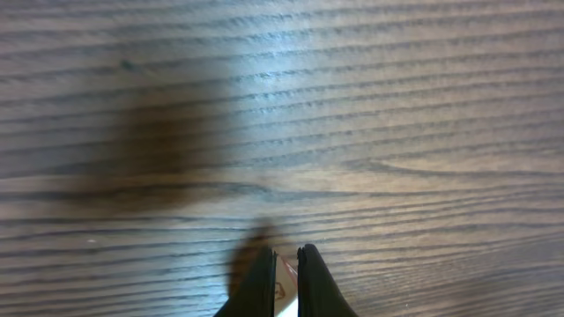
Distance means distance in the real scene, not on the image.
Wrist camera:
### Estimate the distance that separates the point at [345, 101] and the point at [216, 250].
8.5 cm or so.

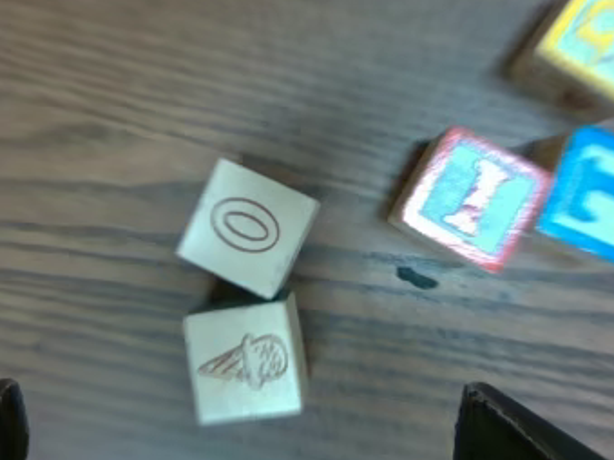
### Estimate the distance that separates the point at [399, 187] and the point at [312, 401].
7.4 cm or so.

